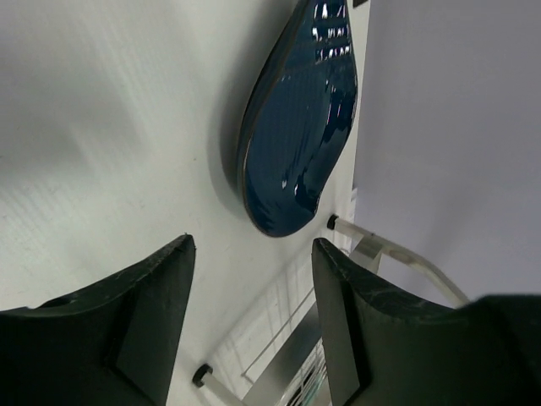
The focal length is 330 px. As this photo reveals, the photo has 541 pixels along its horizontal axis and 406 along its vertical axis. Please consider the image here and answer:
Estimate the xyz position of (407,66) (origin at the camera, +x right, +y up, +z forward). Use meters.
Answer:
(0.160, 0.156, 0.367)

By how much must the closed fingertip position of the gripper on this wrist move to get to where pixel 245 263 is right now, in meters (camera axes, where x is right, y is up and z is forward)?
(-0.013, -0.040, 0.182)

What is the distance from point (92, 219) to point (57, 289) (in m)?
0.043

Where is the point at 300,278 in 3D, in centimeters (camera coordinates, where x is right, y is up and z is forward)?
(5.2, -10.3, 47.2)

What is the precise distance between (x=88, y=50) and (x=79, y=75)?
0.039ft

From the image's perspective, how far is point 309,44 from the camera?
224 millimetres

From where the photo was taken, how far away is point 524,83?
31.2 centimetres

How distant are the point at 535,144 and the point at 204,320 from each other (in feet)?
1.250

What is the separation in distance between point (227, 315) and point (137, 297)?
273mm

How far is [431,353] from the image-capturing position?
4.8 centimetres

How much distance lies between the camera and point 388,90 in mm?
400

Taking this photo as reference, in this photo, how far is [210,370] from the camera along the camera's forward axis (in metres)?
0.345

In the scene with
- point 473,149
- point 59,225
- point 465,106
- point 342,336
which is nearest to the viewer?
point 342,336

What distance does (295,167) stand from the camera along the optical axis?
285 millimetres

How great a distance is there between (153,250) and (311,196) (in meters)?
0.162

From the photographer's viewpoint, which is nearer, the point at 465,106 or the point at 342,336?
the point at 342,336

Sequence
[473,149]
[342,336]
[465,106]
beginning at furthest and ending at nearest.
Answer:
[473,149]
[465,106]
[342,336]

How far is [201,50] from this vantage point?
7.64 inches

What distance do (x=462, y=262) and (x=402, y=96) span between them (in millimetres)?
287

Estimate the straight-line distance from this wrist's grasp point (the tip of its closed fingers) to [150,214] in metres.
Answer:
0.092

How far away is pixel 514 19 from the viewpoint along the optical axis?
0.288 m

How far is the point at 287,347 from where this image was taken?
358 millimetres

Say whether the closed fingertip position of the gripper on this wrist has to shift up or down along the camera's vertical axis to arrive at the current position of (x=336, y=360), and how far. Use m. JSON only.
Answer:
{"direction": "down", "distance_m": 0.029}

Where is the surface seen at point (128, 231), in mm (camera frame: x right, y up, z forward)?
(-83, -15, 203)

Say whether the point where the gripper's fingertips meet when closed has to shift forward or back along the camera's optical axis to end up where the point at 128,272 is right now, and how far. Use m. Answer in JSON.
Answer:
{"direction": "back", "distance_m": 0.050}

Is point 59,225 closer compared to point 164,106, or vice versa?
point 59,225
